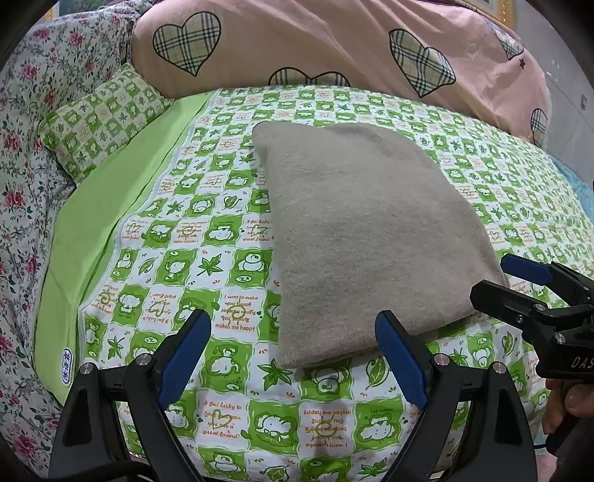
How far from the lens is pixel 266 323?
18.6 centimetres

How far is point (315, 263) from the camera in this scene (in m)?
0.162

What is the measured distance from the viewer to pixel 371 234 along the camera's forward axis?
0.176m

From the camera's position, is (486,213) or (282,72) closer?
(486,213)

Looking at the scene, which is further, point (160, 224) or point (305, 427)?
point (160, 224)

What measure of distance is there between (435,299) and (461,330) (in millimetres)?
67

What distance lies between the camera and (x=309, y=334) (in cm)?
14.2

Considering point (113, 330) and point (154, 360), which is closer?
point (154, 360)

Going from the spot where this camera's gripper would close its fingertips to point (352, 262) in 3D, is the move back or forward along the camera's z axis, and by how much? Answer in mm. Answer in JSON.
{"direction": "forward", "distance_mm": 35}

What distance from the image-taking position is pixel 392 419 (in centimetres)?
13.1

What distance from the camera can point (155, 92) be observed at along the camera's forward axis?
0.439m

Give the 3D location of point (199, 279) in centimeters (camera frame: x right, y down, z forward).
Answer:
(-9.2, 2.9, 21.2)

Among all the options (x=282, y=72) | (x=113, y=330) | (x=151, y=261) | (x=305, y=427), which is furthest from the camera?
(x=282, y=72)

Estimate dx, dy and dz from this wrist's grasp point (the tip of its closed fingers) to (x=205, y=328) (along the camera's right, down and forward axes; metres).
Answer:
(-0.045, 0.006, -0.021)

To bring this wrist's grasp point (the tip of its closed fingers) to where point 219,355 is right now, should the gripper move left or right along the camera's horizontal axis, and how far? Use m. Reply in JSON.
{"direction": "left", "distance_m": 0.059}

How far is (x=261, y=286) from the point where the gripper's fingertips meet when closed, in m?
0.082

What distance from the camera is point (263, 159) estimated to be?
0.934 ft

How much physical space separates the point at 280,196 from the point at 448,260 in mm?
167

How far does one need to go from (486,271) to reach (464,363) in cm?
9.5

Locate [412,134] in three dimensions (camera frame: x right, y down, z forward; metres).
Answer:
(0.238, -0.230, 0.372)

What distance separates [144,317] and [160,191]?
20.3 centimetres

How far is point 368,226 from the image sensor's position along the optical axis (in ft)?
0.584

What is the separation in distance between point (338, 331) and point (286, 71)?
569 mm

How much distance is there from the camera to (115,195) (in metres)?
0.298

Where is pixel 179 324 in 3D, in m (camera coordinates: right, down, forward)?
(-0.103, 0.068, 0.183)

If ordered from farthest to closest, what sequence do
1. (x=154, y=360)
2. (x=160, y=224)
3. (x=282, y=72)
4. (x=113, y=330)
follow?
(x=282, y=72), (x=160, y=224), (x=113, y=330), (x=154, y=360)

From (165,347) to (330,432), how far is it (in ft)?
0.441
